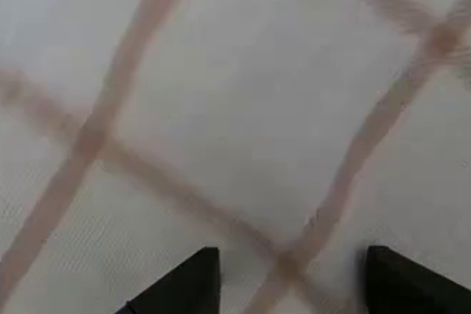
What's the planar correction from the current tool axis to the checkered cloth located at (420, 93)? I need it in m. 0.03 right and 0.04 up
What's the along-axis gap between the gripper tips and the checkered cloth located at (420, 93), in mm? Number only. 16
